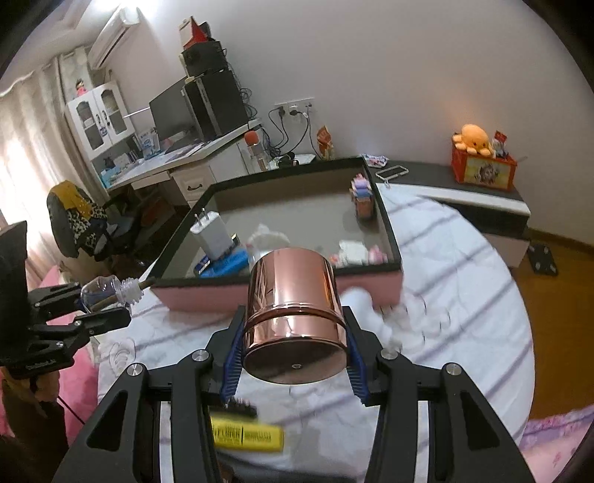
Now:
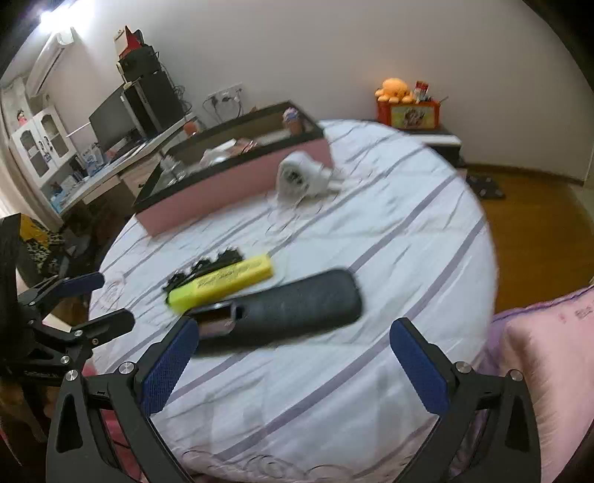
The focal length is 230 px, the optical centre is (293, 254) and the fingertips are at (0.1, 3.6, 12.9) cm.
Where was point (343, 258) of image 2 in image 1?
[359, 461]
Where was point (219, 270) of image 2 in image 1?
[228, 418]
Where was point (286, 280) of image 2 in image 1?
[292, 463]
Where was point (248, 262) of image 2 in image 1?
[259, 429]
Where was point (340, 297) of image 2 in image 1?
out of view
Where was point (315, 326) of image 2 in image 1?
out of view
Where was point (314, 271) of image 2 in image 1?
[322, 469]
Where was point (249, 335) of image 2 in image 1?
out of view
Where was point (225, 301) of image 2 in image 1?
[227, 458]
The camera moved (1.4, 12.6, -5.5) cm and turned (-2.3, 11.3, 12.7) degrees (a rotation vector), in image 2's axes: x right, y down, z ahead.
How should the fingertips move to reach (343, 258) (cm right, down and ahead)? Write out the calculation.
Match in image 1: (359, 461)
Lens distortion: too large to triangulate
Depth ≈ 17.5 cm
Right of the camera = (x − centre x) × depth ÷ focal length = (343 − 293) × 17.5 ÷ 230 = 3.8 cm
Down from the camera = (y − centre y) × depth ÷ focal length = (258 − 254) × 17.5 ÷ 230 = 0.3 cm
From the fingertips = (right, down, depth) − fingertips = (3.8, 0.3, 17.5) − (0.1, 3.6, 12.9) = (3.7, -3.3, 4.6) cm
Between the fingers? no
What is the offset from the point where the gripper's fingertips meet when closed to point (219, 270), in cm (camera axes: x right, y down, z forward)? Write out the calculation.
Match in image 1: (228, 418)
Lens distortion: too large to triangulate
Depth ≈ 19.1 cm
Right of the camera ≈ -6.3 cm
Down from the camera ≈ 1.4 cm
From the fingertips = (right, down, depth) − fingertips = (-6.3, 1.4, 19.1) − (0.1, 3.6, 12.9) = (-6.4, -2.2, 6.2) cm
Between the fingers? no
